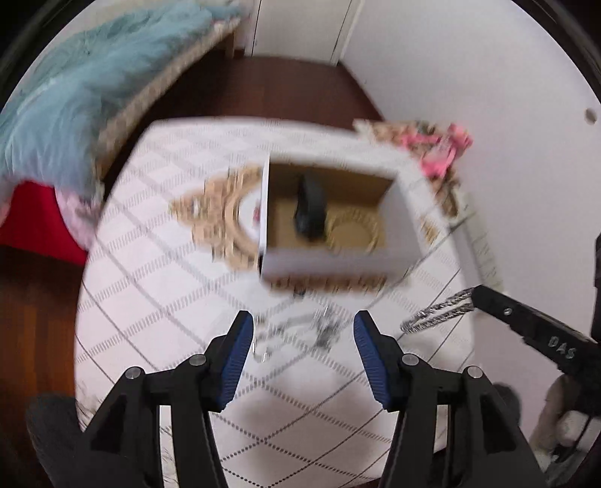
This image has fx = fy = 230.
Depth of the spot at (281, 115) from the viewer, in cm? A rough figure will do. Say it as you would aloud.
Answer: One hundred thirteen centimetres
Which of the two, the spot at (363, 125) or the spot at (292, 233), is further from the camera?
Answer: The spot at (363, 125)
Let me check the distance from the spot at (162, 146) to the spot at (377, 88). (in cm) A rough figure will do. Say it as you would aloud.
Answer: One hundred fifty-three centimetres
